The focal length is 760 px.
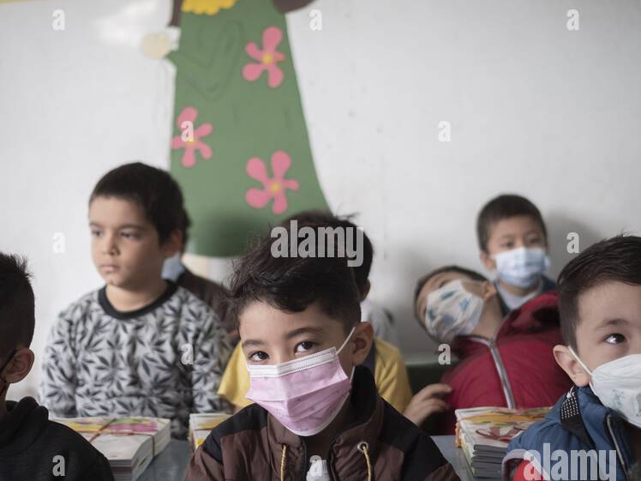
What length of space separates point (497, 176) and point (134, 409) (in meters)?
1.31

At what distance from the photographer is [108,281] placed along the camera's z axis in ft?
6.60

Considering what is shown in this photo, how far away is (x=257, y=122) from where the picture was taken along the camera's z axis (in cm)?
250

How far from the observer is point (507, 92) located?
7.67ft

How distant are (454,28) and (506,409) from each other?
4.42ft

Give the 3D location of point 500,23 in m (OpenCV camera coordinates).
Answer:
(0.54, -0.65, 2.33)

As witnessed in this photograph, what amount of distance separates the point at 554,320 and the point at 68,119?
1562mm

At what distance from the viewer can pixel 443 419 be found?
5.72 feet

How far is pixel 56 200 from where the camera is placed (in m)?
2.34

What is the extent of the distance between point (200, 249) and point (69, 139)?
54 centimetres

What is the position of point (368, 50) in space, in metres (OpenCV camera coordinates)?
(0.15, -0.60, 2.44)

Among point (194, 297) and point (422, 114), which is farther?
point (422, 114)

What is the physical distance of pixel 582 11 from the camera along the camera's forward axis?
7.36 ft

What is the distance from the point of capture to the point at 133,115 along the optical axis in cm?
244

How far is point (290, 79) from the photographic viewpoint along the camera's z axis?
248cm

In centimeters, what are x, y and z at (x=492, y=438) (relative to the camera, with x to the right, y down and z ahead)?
(27, 31, 119)

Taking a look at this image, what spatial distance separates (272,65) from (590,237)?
3.74ft

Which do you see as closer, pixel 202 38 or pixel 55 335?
pixel 55 335

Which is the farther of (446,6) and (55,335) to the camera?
(446,6)

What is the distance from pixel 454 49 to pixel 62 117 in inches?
48.3

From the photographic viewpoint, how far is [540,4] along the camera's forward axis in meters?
2.27
